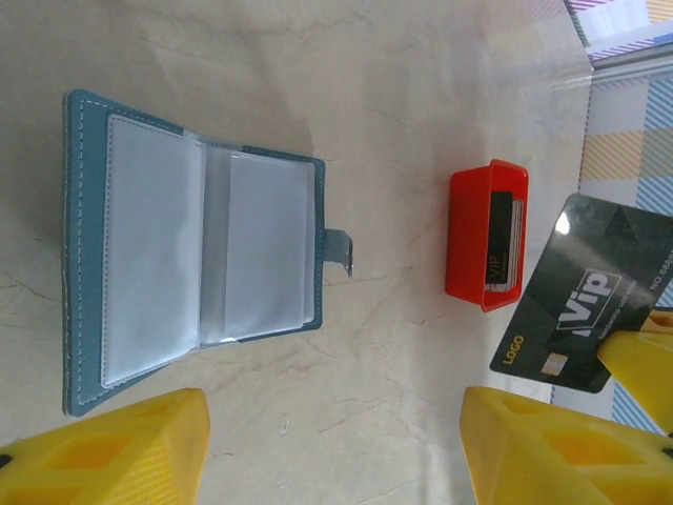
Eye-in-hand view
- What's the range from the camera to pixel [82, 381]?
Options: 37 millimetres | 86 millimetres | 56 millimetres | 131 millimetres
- 131 millimetres
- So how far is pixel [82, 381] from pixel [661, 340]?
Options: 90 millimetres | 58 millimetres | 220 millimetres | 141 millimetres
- 220 millimetres
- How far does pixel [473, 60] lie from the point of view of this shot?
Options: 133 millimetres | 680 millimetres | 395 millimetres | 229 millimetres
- 395 millimetres
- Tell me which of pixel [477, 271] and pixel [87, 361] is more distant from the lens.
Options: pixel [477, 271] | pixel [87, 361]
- pixel [477, 271]
